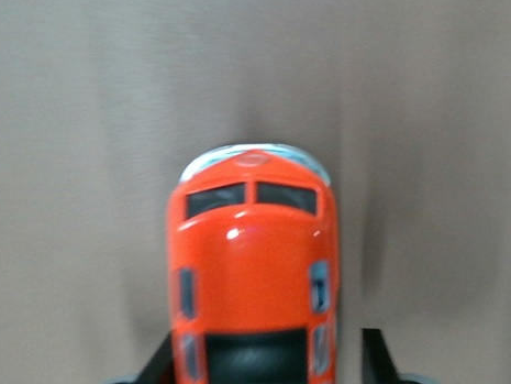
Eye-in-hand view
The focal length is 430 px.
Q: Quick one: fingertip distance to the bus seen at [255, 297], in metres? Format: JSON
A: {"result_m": 0.061}
